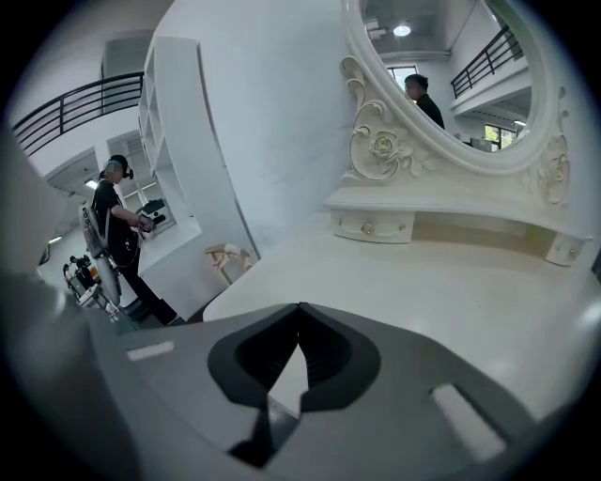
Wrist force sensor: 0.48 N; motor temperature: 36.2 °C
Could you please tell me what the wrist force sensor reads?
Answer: 0.48 N
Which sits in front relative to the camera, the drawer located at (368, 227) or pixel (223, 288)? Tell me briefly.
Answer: That would be the drawer located at (368, 227).
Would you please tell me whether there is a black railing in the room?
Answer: Yes, there is a black railing along the upper level.
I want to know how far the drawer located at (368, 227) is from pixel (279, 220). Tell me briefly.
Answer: 46.9 cm or so.
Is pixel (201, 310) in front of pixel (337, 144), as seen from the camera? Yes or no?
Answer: no
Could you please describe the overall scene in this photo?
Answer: A gripper is held over a cream-coloured vanity table with an ornate mirror in a bright room with white walls. On the left, a person in dark clothes and headgear stands holding some equipment, and a black railing runs along an upper level.
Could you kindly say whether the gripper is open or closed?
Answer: The gripper is closed, with its fingertips touching.
